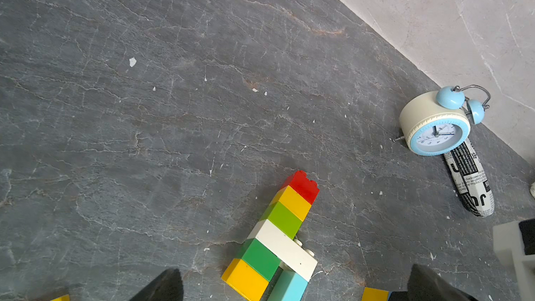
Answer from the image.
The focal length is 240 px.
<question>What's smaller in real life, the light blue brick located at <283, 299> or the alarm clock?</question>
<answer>The light blue brick</answer>
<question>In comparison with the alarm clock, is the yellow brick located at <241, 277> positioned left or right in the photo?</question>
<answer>Left</answer>
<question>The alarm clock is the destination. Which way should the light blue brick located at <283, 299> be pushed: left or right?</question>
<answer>Right</answer>
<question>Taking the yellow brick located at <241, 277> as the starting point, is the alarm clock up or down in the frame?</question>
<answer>Up</answer>
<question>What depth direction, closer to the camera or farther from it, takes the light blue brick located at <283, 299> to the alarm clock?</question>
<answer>Farther</answer>
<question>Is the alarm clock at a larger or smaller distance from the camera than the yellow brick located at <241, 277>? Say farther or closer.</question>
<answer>Farther</answer>
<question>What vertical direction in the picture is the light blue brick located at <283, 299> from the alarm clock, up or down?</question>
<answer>Down</answer>
